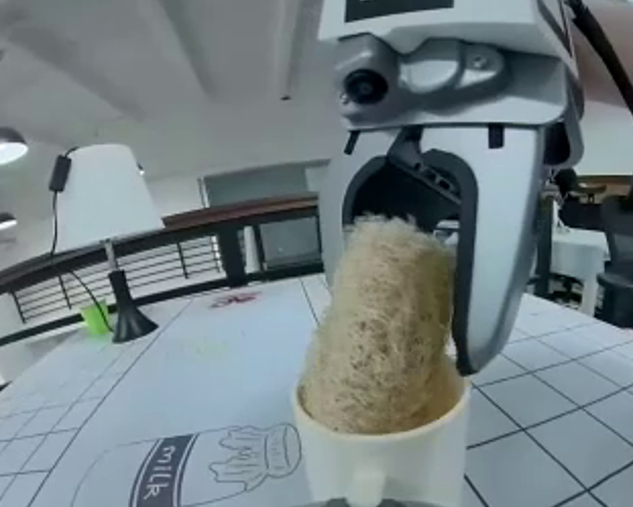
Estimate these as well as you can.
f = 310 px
Input: What distance separates the cup seen at (383,455) from the camera?
Output: 9.9 cm
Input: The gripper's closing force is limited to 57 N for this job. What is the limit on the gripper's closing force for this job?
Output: The gripper's closing force is limited to 57 N.
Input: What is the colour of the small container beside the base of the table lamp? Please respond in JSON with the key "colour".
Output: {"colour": "green"}
Input: Between the surface at (538,334) and the surface at (503,84), what's the distance?
Output: 35.7 cm
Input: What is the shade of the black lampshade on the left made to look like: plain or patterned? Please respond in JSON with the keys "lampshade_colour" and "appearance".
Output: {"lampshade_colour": "white, not black", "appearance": "plain"}
Input: The surface at (599,432) is how far from the cup seen at (383,455)?
Output: 20.5 cm
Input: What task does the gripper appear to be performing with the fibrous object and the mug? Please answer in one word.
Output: Cleaning
Input: Estimate depth: the surface at (538,334).
Output: 33.1 cm
